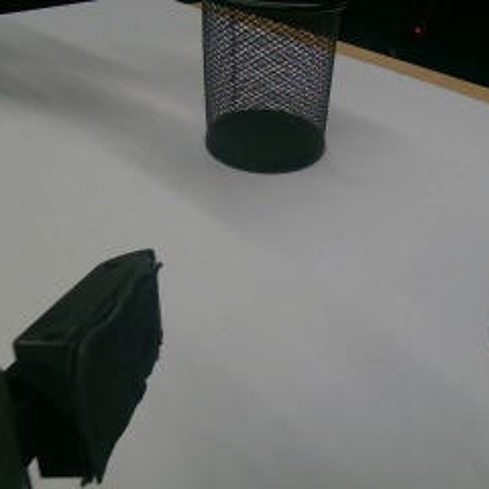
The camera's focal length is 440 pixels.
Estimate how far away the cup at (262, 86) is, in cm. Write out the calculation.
Real size: about 7.7 cm
Edge pixels: (204, 86), (331, 86)
Size in the image = 331 - 204 = 127 px
Distance = focal length * real size / size in the image = 440 * 7.7 / 127 = 26.7 cm
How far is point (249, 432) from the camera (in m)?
0.154
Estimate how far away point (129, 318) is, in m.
0.080
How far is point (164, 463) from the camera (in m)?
0.145
